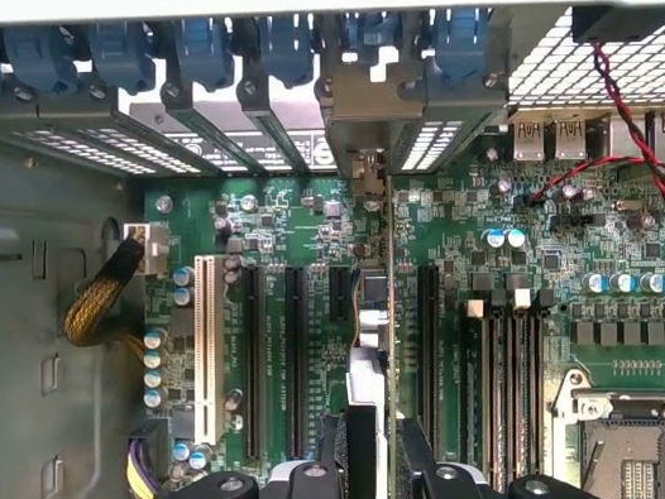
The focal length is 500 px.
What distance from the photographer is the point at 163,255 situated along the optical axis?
0.770 feet

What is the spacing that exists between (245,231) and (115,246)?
0.197ft

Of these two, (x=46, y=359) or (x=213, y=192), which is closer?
(x=46, y=359)

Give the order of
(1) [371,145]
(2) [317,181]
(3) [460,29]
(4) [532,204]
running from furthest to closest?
(2) [317,181], (4) [532,204], (1) [371,145], (3) [460,29]

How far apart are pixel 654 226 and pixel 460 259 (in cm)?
9.0

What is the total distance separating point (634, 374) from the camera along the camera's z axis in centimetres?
22.8

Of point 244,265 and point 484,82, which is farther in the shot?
point 244,265

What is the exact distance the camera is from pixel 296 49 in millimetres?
116

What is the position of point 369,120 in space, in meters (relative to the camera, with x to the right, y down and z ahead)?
(0.010, -0.035, 0.134)

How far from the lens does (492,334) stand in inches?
8.89

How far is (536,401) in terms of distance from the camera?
8.99 inches

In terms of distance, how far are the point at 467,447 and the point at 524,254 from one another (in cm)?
9.4

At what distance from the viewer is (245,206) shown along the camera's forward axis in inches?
9.36

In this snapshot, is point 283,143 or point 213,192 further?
point 213,192

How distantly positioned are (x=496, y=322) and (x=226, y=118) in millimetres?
150

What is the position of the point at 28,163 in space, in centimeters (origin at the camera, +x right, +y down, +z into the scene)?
(-10.4, -2.9, 16.8)

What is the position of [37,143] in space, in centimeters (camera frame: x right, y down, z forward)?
(-9.5, -3.4, 15.7)

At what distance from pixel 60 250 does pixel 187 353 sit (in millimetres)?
79

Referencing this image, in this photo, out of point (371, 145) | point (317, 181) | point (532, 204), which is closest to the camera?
point (371, 145)

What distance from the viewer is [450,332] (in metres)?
0.233

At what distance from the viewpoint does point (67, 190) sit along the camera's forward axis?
0.629 feet

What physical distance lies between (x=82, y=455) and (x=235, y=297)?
0.297ft

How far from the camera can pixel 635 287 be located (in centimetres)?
22.7
